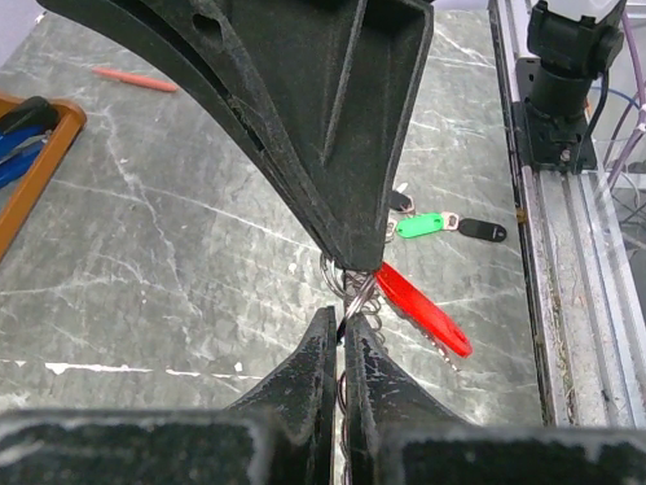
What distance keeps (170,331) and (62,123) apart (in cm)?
32.2

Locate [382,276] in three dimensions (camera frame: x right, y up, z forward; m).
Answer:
(0.020, -0.011, 0.165)

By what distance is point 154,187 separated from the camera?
1.929ft

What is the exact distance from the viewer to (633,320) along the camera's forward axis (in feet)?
1.414

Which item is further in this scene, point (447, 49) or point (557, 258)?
point (447, 49)

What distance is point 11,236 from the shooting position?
550mm

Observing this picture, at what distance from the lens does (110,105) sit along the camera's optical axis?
69.0 cm

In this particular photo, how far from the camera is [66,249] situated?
0.544m

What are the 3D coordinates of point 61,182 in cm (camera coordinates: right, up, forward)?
(-30.4, 7.0, 60.7)

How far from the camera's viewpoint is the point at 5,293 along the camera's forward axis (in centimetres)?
51.5

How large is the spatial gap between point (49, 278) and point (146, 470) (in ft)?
1.824

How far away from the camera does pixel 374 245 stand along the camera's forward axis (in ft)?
0.510

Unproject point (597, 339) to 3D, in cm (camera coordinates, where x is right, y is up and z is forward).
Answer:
(24.0, -8.4, 42.6)

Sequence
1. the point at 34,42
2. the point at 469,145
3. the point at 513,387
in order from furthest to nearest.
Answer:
the point at 34,42, the point at 469,145, the point at 513,387

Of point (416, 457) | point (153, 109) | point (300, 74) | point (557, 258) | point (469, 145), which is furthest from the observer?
point (153, 109)

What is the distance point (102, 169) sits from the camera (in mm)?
614

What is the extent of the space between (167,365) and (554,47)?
0.487 metres

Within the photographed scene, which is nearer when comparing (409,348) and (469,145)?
(409,348)

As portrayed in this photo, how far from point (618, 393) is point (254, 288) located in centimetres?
33.1

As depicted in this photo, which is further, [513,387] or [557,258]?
[557,258]

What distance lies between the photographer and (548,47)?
518 mm

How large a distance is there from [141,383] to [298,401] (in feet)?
1.317

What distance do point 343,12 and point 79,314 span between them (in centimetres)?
44.1
